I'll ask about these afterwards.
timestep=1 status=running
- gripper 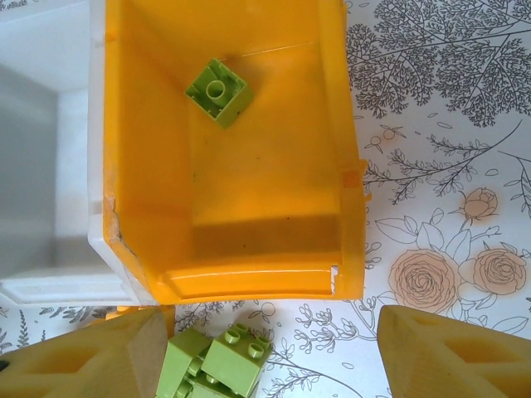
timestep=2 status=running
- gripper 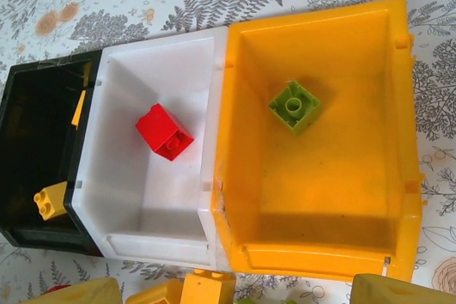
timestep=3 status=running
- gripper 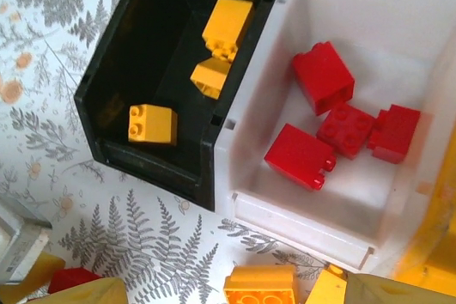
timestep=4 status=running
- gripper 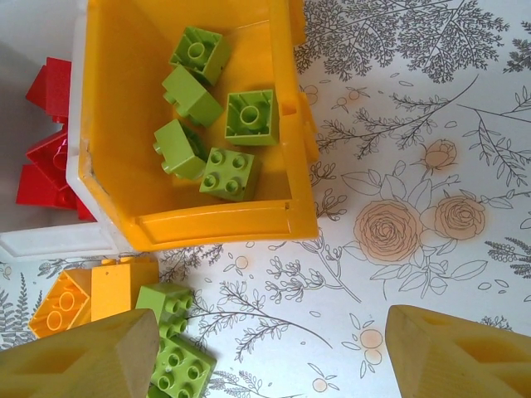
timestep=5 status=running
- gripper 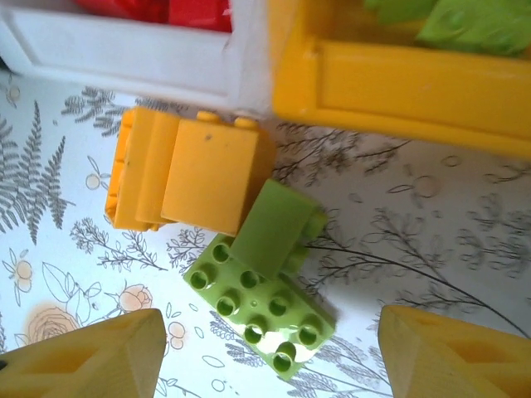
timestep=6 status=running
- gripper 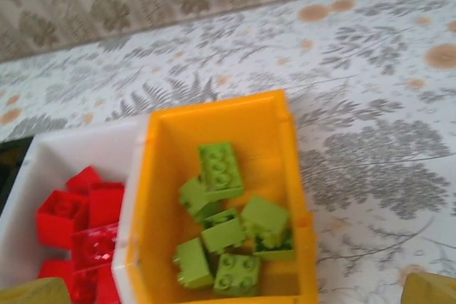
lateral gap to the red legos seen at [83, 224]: 5.0 inches left
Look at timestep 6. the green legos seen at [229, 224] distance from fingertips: 6.8 inches
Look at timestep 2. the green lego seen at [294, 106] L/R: Right
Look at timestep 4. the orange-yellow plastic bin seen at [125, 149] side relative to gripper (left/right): Left
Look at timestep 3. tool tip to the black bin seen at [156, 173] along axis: 6.4 inches
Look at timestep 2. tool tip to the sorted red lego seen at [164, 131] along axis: 8.5 inches
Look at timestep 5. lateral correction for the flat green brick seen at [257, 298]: 0.2 inches left
